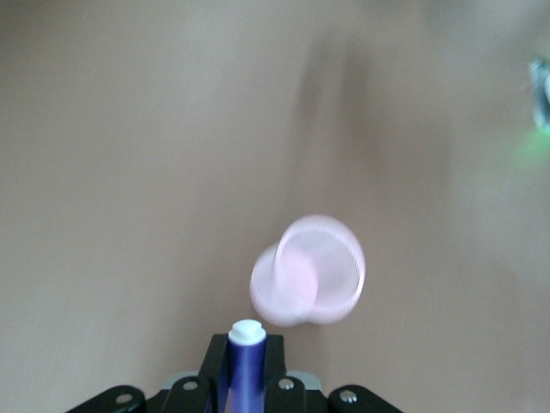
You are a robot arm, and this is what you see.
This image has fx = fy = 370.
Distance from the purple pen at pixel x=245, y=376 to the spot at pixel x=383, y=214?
39.4 cm.
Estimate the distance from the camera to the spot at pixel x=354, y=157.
51.6 cm.
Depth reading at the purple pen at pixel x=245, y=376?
13.9 cm.
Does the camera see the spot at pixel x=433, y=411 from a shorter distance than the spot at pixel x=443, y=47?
Yes.
